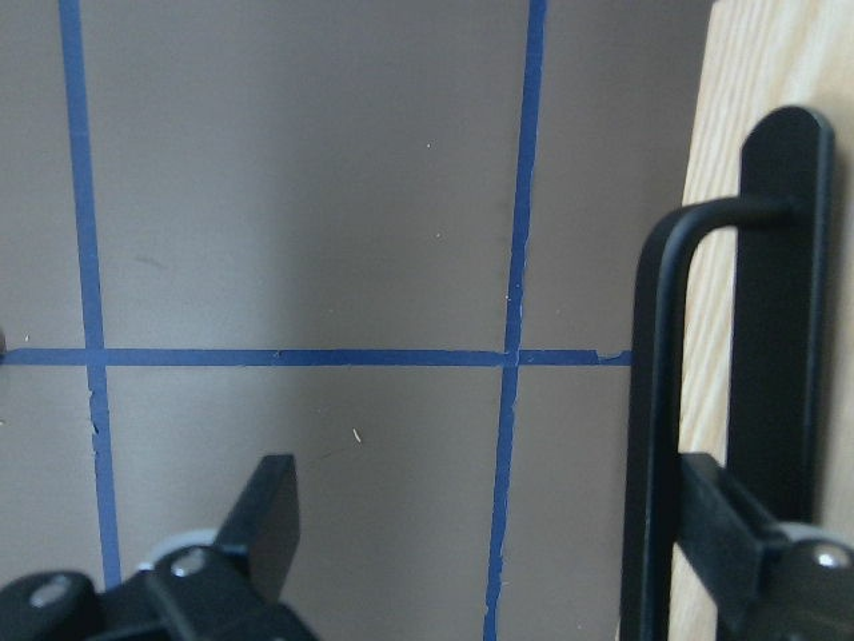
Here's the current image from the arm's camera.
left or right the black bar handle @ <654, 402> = right
